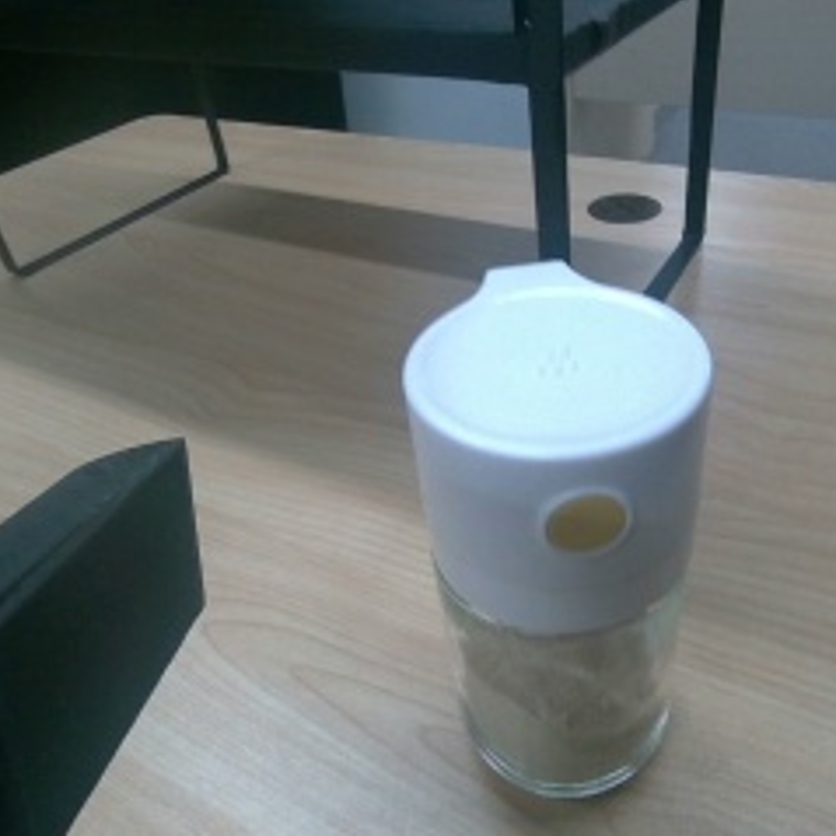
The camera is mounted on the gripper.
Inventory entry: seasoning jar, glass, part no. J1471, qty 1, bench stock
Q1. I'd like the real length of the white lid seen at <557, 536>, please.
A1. 9.0 cm.

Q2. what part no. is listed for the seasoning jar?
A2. J1471

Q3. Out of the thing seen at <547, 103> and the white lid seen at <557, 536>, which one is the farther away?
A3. The thing seen at <547, 103>.

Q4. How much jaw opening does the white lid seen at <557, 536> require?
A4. 5.8 cm.

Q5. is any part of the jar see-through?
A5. yes, the lower part

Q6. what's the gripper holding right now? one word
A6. Nothing

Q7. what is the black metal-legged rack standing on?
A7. the wood-grain tabletop

